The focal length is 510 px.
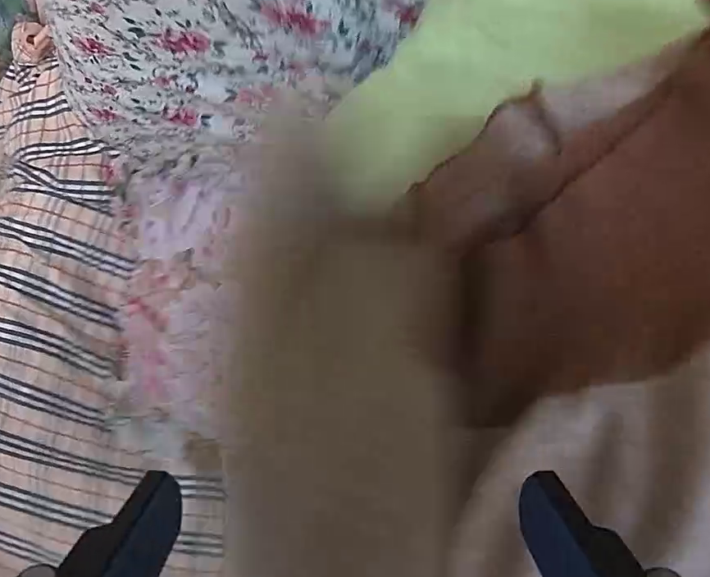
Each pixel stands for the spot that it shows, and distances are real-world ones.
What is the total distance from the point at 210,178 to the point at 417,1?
0.390m

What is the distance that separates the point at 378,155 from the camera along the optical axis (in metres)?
0.365

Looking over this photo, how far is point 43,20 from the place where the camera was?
2.190 feet

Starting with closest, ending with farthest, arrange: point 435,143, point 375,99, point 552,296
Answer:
point 552,296 < point 435,143 < point 375,99

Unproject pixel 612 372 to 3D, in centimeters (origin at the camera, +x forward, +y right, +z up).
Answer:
(14.8, 8.4, -2.5)

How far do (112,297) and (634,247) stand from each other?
0.700m

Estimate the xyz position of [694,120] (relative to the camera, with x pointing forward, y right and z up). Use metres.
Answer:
(0.125, 0.105, 0.055)

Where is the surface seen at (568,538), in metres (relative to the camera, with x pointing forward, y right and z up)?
(0.081, 0.041, -0.046)

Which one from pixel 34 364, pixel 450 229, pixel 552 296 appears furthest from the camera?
pixel 34 364

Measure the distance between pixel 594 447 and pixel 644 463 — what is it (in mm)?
19

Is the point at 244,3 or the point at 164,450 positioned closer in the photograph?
the point at 244,3

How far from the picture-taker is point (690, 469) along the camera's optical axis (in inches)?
4.33

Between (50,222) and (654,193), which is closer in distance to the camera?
(654,193)

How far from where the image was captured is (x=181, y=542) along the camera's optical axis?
0.599m

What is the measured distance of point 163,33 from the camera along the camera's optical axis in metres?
0.375

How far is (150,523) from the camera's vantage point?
0.088 meters

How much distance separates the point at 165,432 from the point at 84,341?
0.578ft

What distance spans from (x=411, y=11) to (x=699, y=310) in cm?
29.0

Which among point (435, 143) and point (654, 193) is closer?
point (654, 193)

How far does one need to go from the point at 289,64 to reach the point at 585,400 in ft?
1.181

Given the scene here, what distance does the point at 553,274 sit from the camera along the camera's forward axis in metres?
0.182

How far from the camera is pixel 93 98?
0.508 m

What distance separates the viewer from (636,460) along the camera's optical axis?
0.417 feet
